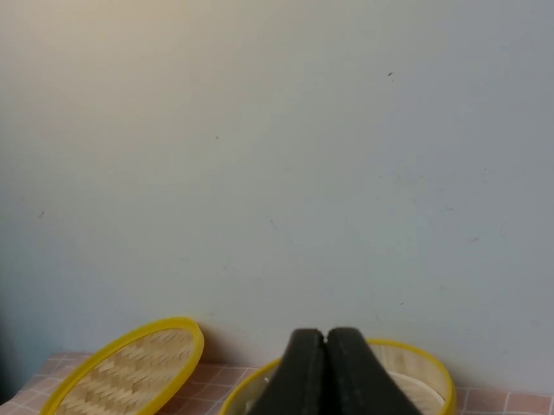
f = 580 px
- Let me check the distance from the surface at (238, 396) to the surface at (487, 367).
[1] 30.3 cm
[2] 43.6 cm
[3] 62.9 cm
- 1
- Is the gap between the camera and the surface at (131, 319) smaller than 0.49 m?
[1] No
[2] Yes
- 1
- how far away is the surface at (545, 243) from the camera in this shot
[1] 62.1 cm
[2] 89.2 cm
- 1
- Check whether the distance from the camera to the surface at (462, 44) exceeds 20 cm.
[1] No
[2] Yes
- 2
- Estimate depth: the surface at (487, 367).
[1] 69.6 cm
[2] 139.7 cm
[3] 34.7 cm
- 1
